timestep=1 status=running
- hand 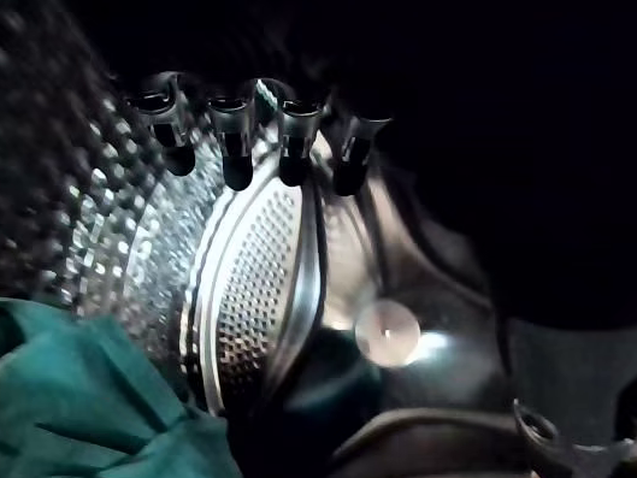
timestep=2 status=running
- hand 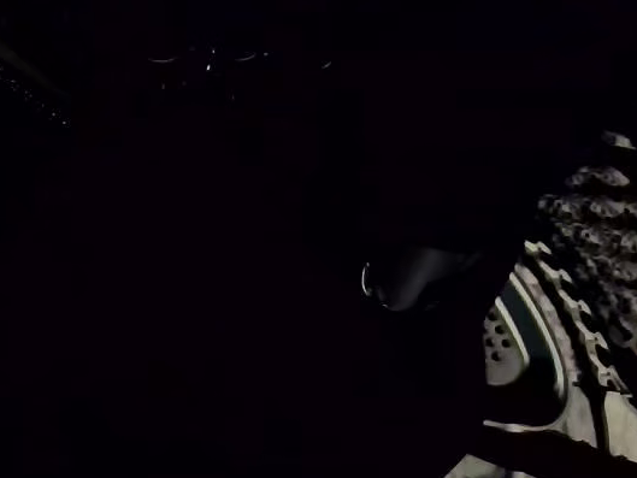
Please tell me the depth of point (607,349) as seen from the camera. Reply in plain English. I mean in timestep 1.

8.9 centimetres, roughly.

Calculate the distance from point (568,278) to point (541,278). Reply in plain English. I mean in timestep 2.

Looks like 2.7 centimetres.

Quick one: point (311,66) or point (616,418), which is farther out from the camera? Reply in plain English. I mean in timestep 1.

My answer is point (616,418).

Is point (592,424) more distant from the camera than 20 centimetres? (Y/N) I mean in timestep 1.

N.

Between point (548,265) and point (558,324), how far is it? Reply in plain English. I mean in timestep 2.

~6.5 centimetres

